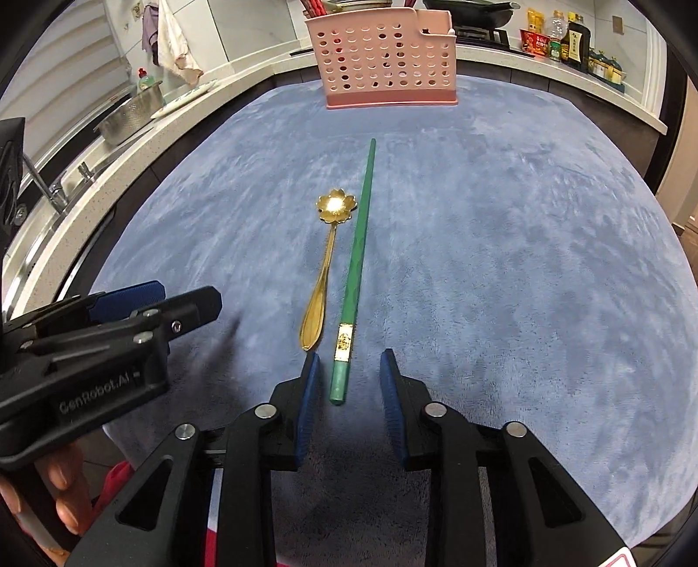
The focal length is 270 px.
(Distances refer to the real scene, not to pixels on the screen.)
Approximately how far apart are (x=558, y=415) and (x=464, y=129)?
0.279 meters

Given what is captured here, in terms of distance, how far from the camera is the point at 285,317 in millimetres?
151

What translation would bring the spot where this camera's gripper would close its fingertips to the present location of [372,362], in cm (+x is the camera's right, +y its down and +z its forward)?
(1.0, -0.3, -0.1)

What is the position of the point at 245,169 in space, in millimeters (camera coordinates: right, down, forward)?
(-115, -135, 258)

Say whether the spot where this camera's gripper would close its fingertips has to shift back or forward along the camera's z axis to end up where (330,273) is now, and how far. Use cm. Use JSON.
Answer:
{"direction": "forward", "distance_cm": 3.2}

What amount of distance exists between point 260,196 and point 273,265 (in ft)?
0.289

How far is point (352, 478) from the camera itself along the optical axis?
0.326 ft

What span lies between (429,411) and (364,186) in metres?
0.172

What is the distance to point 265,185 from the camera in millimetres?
231

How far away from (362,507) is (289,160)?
0.288 metres

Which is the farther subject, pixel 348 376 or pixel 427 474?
pixel 348 376

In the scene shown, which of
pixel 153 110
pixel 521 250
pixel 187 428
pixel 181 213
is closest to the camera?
pixel 187 428

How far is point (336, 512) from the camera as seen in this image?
9.1 cm

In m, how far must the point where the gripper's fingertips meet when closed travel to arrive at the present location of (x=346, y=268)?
0.061

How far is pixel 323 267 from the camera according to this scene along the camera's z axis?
0.541 ft

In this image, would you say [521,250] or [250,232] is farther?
[250,232]

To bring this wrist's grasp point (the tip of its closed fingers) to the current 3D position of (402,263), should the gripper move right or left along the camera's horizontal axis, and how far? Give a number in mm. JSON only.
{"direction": "right", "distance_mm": 29}

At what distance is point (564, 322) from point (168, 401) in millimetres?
242

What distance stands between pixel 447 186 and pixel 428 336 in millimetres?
124

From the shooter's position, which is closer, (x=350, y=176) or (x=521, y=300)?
(x=521, y=300)

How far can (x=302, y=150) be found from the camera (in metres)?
0.255

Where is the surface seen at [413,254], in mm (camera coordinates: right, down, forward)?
(38, -23, 159)

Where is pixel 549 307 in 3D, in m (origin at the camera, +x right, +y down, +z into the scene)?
(0.112, 0.008, 0.123)

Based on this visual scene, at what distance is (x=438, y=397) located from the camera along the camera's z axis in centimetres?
11.3

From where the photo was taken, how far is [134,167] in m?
0.296

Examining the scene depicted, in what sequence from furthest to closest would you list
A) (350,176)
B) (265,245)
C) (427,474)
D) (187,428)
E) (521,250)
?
1. (350,176)
2. (265,245)
3. (521,250)
4. (427,474)
5. (187,428)

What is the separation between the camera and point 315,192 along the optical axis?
0.682ft
